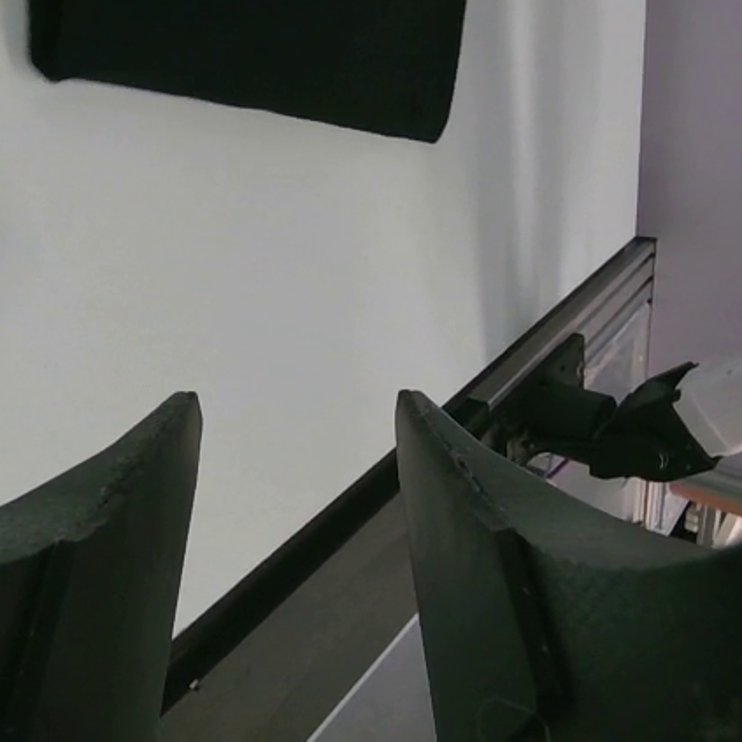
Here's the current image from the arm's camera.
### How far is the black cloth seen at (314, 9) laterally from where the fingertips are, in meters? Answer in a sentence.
The side-to-side move that centers the gripper on the black cloth seen at (314, 9) is 0.010m to the right.

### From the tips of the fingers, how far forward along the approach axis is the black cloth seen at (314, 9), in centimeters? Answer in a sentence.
Depth-wise, along the approach, the black cloth seen at (314, 9) lies in front of the fingers by 24.5cm.

